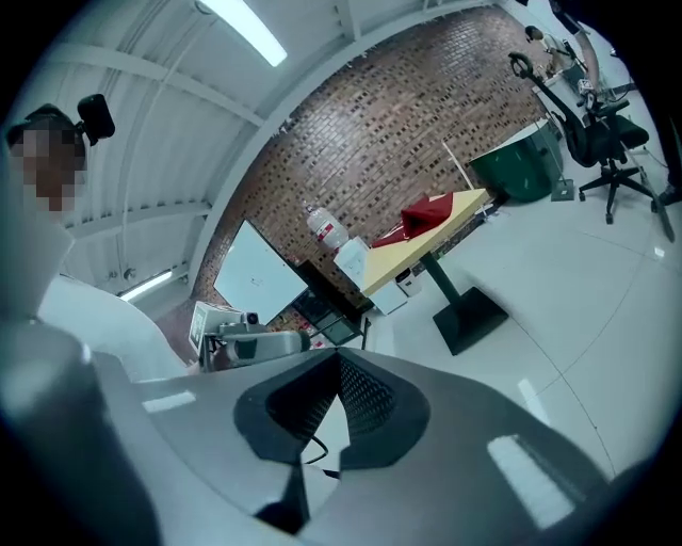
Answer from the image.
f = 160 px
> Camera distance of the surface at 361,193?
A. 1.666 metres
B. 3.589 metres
A. 1.666 metres
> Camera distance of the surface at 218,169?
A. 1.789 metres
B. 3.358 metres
A. 1.789 metres
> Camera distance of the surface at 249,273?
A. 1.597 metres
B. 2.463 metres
A. 1.597 metres
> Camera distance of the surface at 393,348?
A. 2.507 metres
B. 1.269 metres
B. 1.269 metres
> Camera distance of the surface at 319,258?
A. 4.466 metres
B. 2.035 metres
B. 2.035 metres
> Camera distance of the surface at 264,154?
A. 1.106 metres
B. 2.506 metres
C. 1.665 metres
C. 1.665 metres
